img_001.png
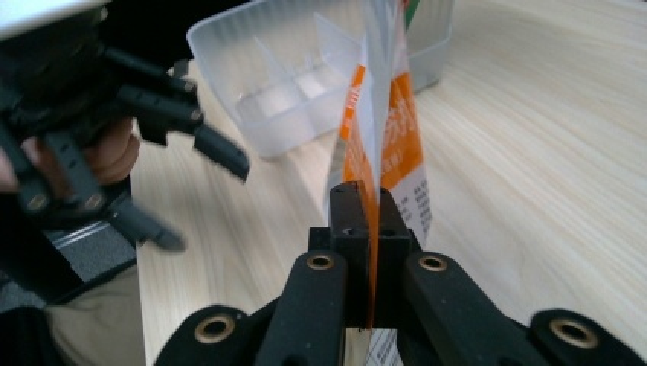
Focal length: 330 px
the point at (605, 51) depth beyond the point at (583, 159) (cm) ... 7.9
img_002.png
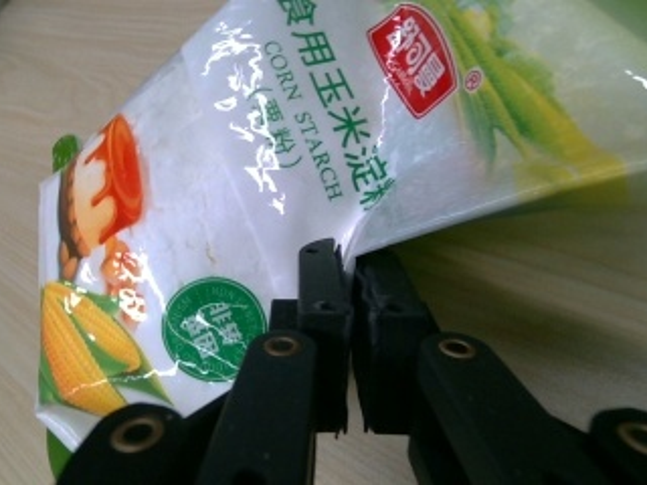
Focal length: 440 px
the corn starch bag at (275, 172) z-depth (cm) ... 11.6
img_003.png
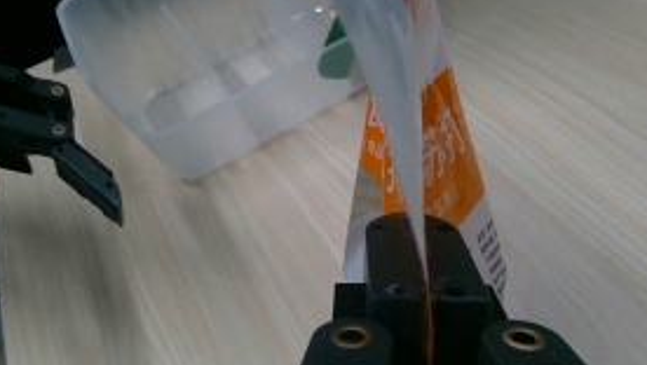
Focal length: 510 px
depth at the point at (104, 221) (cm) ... 34.9
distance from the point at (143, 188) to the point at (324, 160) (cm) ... 12.9
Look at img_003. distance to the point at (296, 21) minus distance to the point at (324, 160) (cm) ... 7.5
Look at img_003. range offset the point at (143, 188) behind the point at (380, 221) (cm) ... 24.8
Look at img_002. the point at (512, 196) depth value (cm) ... 9.0
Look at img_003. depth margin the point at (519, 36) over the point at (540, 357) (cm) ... 31.1
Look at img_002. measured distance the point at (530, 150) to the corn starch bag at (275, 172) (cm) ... 6.0
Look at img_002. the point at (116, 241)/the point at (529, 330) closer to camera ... point at (529, 330)
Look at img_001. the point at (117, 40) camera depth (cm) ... 79.4
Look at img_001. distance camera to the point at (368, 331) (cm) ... 8.1
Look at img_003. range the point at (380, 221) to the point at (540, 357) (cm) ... 5.5
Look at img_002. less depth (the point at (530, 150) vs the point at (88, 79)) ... point at (530, 150)
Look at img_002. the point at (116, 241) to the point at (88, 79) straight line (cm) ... 17.1
